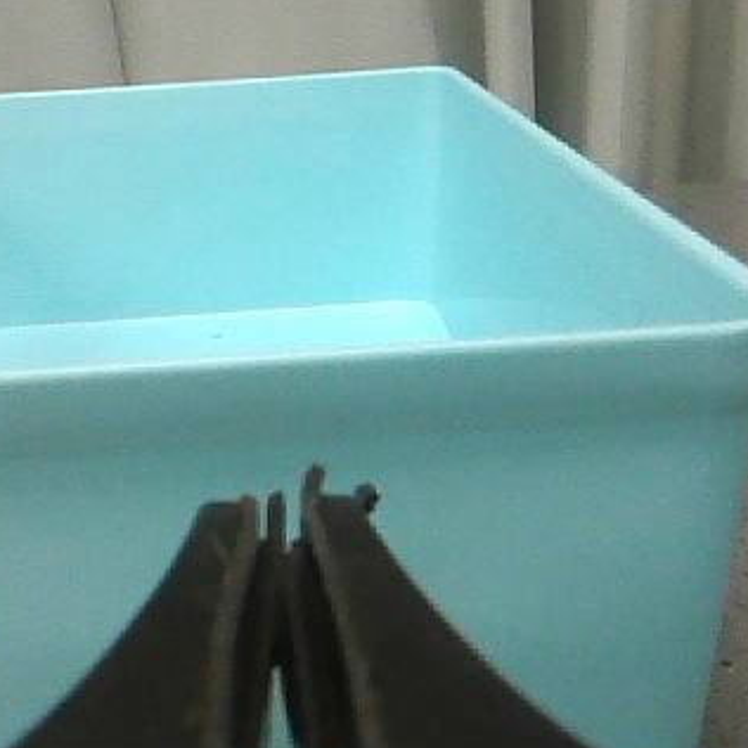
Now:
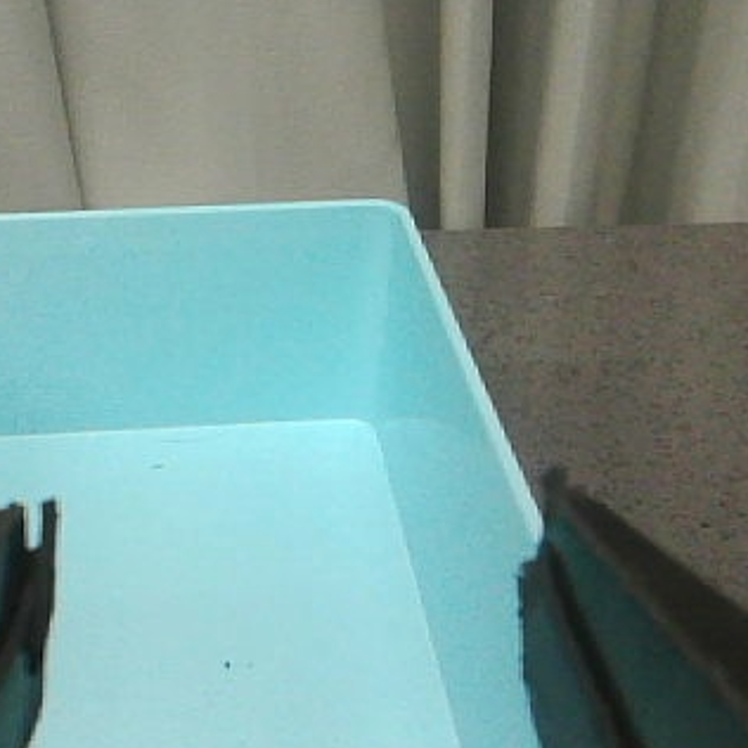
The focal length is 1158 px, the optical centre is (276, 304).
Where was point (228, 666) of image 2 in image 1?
hidden
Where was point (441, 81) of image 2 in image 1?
[486, 46]
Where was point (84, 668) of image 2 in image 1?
hidden
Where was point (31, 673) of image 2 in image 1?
on the gripper
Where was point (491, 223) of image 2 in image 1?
hidden
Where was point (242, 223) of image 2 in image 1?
[297, 91]
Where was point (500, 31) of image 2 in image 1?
out of view
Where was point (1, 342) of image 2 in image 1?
[64, 223]
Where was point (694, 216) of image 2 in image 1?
out of view
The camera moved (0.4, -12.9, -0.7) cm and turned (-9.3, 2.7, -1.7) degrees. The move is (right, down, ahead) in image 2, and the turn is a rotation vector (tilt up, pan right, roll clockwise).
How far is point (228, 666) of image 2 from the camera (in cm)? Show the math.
Same point in image 1: hidden, so can't triangulate
Depth by eye: about 37.9 cm
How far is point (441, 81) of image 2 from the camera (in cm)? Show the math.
Same point in image 1: (486, 46)
Lens distortion: small
With the camera's turn undone = (486, 46) rotated by (9.3, -2.7, 1.7) degrees = (450, -152)
Shift in y = -152 - 81 = -233 px
Pixels from centre = -152 - 304 = -456 px
Depth = (focal length * move down - pixels from centre * move ahead) / shift = (1158 * (-12.9) - (-456) * (-0.7)) / (-233) = (-14938.2 - 319.2) / (-233) = -15257.4 / (-233) = 65.5 cm
